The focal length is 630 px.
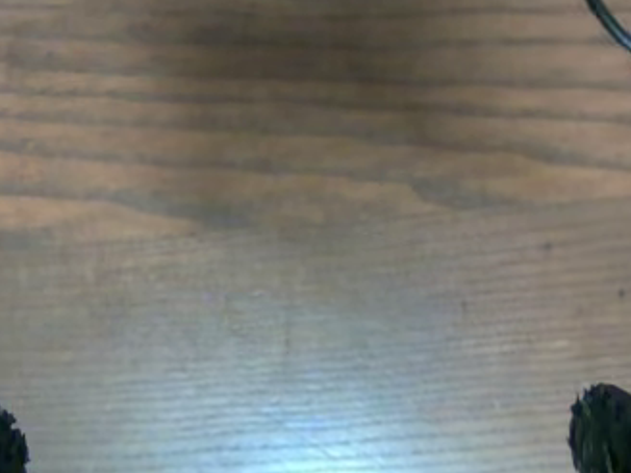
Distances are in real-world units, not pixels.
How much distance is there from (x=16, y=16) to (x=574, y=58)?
0.21 meters

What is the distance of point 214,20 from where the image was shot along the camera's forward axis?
23.2 centimetres

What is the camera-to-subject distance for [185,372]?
0.748ft

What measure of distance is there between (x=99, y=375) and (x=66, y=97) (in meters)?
0.10

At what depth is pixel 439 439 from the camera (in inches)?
9.14

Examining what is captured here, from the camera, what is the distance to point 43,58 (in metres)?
0.23

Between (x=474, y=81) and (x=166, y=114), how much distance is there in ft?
0.38

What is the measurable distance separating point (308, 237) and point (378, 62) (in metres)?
0.07

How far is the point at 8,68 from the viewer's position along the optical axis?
227 millimetres

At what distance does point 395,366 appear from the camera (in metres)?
0.23

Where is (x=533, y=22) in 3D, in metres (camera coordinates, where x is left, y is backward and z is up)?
(-0.083, -0.238, 0.082)

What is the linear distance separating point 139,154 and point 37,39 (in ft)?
0.19

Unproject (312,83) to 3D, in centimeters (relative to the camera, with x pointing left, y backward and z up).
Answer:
(0.1, -23.3, 5.8)

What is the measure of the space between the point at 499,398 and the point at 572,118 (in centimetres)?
10.9

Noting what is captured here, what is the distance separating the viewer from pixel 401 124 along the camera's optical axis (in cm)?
23.4

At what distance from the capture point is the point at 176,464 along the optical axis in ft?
0.74

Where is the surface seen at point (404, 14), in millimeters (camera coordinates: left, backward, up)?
(-34, -236, 85)

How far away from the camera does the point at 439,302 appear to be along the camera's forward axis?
0.766 feet
